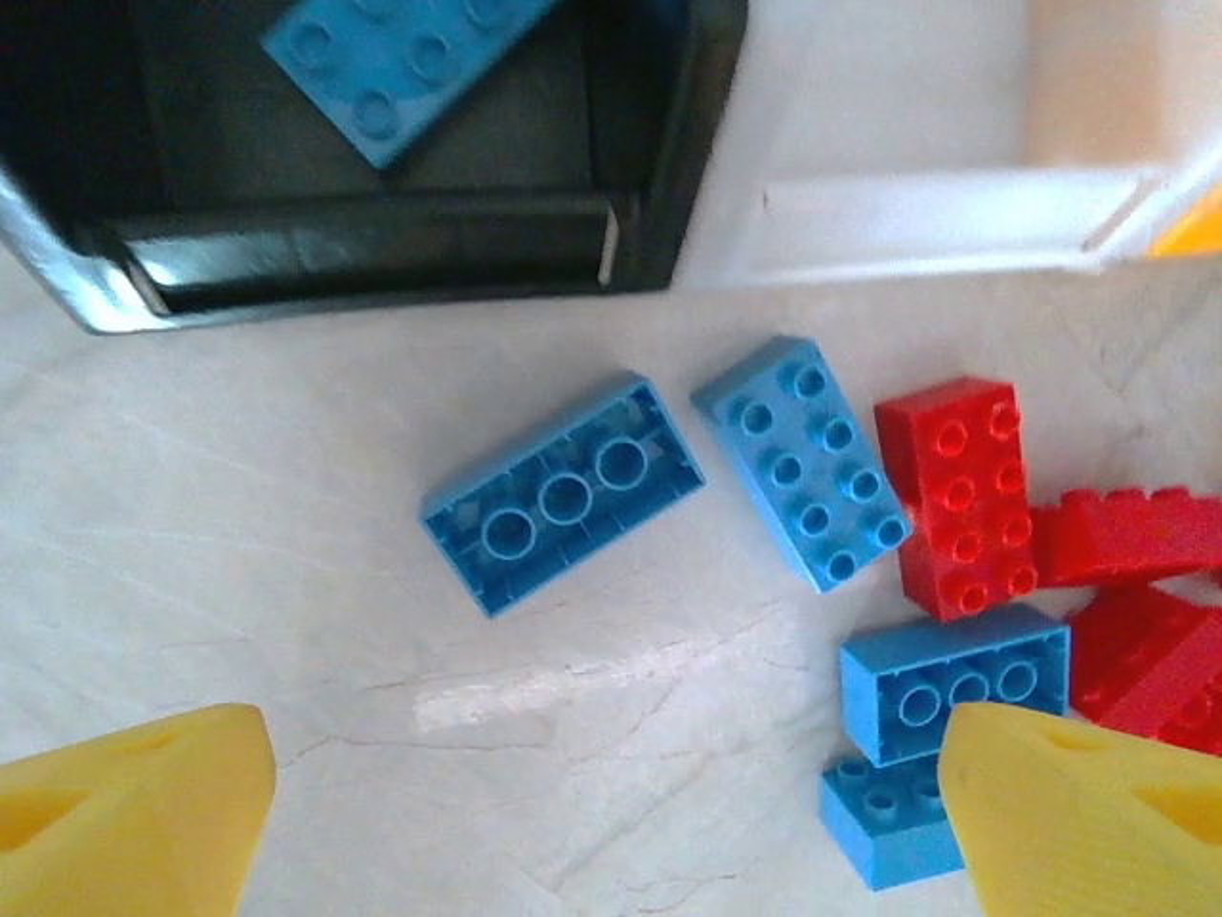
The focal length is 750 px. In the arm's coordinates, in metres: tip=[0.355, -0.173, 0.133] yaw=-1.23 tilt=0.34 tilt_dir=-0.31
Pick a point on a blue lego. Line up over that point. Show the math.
Blue lego: at (587, 476)
Going straight down, the gripper lands at: (523, 536)
Offset right in the image ≈ 0.015 m
Offset up in the image ≈ 0.014 m
Image right, in the arm's axes = (cos(yaw), sin(yaw)) = (cos(-1.23), sin(-1.23)) = (0.334, -0.942)
Image up, in the arm's axes = (-sin(yaw), cos(yaw)) = (0.942, 0.334)
Move = offset right × image right + offset up × image up = 0.015 × (0.334, -0.942) + 0.014 × (0.942, 0.334) = (0.018, -0.009) m
New position = tip + move = (0.355, -0.173) + (0.018, -0.009) = (0.373, -0.182) m
Distance to move = √(0.018² + (-0.009)²) = 0.02012 m
Lined up before moving (within 0.02 m)? 0.02012 ≥ 0.02, so no
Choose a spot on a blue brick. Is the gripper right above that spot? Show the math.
Blue brick: at (778, 415)
Going straight down, the gripper lands at: (523, 536)
Offset right in the image ≈ 0.064 m
Offset up in the image ≈ 0.028 m
Image right, in the arm's axes = (cos(yaw), sin(yaw)) = (cos(-1.23), sin(-1.23)) = (0.334, -0.942)
Image up, in the arm's axes = (-sin(yaw), cos(yaw)) = (0.942, 0.334)
Move = offset right × image right + offset up × image up = 0.064 × (0.334, -0.942) + 0.028 × (0.942, 0.334) = (0.048, -0.051) m
New position = tip + move = (0.355, -0.173) + (0.048, -0.051) = (0.403, -0.224) m
Distance to move = √(0.048² + (-0.051)²) = 0.070 m
Lined up (within 0.02 m)? 0.070 ≥ 0.02, so no
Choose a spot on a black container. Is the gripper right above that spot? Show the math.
Black container: at (180, 190)
Going straight down, the gripper lands at: (523, 536)
Offset right in the image ≈ -0.074 m
Offset up in the image ≈ 0.081 m
Image right, in the arm's axes = (cos(yaw), sin(yaw)) = (cos(-1.23), sin(-1.23)) = (0.334, -0.942)
Image up, in the arm's axes = (-sin(yaw), cos(yaw)) = (0.942, 0.334)
Move = offset right × image right + offset up × image up = -0.074 × (0.334, -0.942) + 0.081 × (0.942, 0.334) = (0.052, 0.097) m
New position = tip + move = (0.355, -0.173) + (0.052, 0.097) = (0.407, -0.076) m
Distance to move = √(0.052² + 0.097²) = 0.110 m
Lined up (within 0.02 m)? 0.110 ≥ 0.02, so no
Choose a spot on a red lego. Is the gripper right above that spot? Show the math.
Red lego: at (1127, 535)
Going straight down, the gripper lands at: (523, 536)
Offset right in the image ≈ 0.165 m
Offset up in the image ≈ -0.008 m
Image right, in the arm's axes = (cos(yaw), sin(yaw)) = (cos(-1.23), sin(-1.23)) = (0.334, -0.942)
Image up, in the arm's axes = (-sin(yaw), cos(yaw)) = (0.942, 0.334)
Move = offset right × image right + offset up × image up = 0.165 × (0.334, -0.942) + (-0.008) × (0.942, 0.334) = (0.048, -0.158) m
New position = tip + move = (0.355, -0.173) + (0.048, -0.158) = (0.403, -0.331) m
Distance to move = √(0.048² + (-0.158)²) = 0.165 m
Lined up (within 0.02 m)? 0.165 ≥ 0.02, so no
